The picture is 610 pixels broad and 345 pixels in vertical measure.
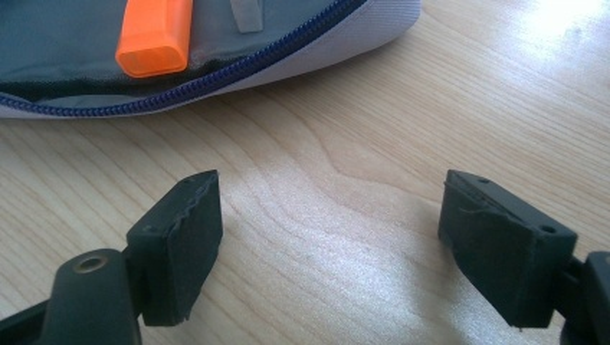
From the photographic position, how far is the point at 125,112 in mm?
100

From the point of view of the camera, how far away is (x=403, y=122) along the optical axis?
0.415 ft

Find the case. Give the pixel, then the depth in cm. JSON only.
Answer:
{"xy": [324, 49], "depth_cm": 11.6}

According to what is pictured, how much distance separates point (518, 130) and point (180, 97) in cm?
12.8

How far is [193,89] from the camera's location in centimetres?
9.7

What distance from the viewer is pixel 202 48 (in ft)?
0.44

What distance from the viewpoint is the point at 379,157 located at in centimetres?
11.8

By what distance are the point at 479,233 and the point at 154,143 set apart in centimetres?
11.4

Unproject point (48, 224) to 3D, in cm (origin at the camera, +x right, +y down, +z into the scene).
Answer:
(-8.7, 1.8, 10.5)

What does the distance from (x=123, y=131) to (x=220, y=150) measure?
0.137ft

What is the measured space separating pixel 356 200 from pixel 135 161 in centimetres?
8.3

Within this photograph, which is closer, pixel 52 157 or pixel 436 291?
pixel 436 291

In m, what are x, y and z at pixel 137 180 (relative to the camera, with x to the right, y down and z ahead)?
(-0.061, 0.003, 0.114)

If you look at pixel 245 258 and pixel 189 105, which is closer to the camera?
pixel 245 258

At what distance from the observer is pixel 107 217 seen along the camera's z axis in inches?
4.20

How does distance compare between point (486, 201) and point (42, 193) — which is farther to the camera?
point (42, 193)

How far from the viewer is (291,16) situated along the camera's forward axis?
0.15 m

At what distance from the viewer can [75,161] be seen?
118 mm

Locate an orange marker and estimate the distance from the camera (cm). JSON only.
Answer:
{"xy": [154, 36], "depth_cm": 10.9}
